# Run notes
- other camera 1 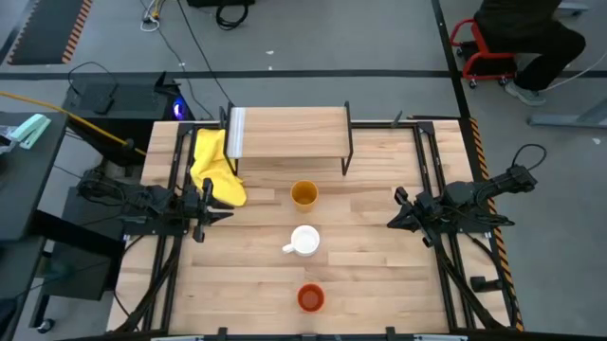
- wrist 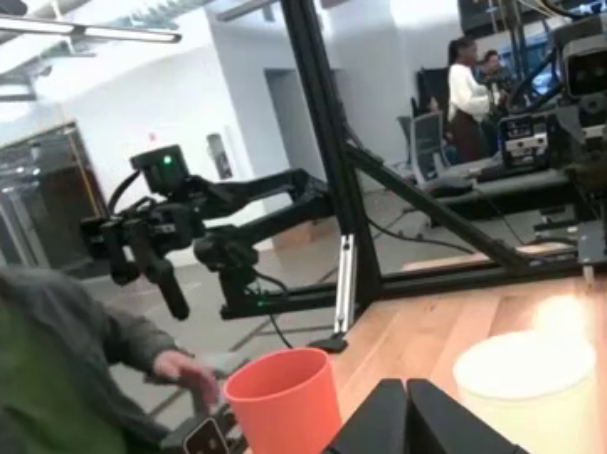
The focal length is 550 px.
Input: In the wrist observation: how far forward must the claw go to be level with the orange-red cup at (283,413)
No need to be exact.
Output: Around 217 mm.
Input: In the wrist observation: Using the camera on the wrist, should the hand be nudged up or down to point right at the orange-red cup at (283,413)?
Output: Down.
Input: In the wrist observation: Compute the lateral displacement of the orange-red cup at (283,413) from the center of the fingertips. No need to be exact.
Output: Left 60 mm.
